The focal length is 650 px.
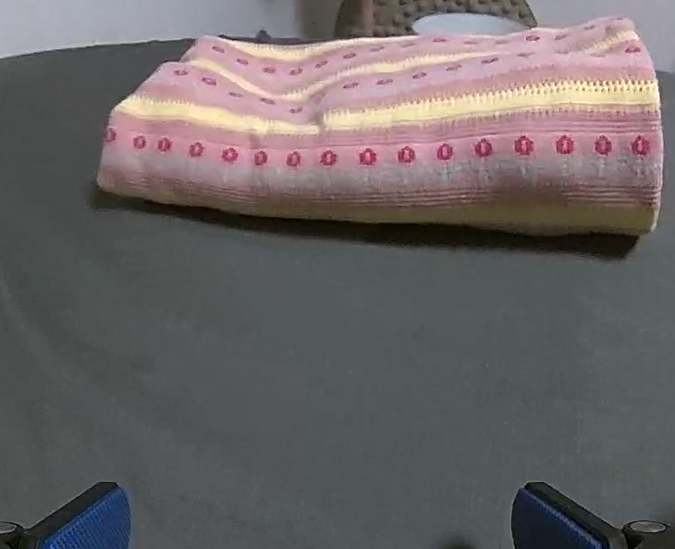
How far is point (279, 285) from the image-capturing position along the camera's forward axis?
10.89 inches

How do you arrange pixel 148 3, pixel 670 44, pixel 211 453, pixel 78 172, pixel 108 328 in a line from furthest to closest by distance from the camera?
pixel 670 44, pixel 148 3, pixel 78 172, pixel 108 328, pixel 211 453

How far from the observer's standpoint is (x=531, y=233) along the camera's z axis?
11.63 inches

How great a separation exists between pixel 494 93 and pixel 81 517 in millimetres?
253

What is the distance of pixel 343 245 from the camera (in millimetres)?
300

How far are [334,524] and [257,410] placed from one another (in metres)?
0.05

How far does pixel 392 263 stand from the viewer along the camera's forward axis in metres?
0.28

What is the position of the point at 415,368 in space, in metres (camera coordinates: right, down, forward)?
(0.028, 0.034, 0.233)

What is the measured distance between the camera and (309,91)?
34.6cm

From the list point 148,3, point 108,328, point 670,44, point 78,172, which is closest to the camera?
point 108,328

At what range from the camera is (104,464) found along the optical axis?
8.12 inches

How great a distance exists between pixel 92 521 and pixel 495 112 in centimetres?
24.1

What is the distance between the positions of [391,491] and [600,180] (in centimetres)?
16.8

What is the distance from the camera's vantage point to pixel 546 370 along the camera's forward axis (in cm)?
22.8

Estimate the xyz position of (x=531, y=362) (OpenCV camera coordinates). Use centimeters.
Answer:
(7.2, 3.2, 23.2)

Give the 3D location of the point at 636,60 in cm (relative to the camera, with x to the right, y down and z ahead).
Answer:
(14.1, -10.4, 27.4)

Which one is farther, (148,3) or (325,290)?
(148,3)

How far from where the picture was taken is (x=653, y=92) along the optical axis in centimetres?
26.1

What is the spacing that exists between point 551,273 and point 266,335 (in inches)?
4.96

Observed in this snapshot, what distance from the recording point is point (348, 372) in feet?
0.77

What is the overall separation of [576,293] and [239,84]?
216 mm

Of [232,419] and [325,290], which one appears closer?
[232,419]

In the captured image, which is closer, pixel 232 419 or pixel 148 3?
pixel 232 419
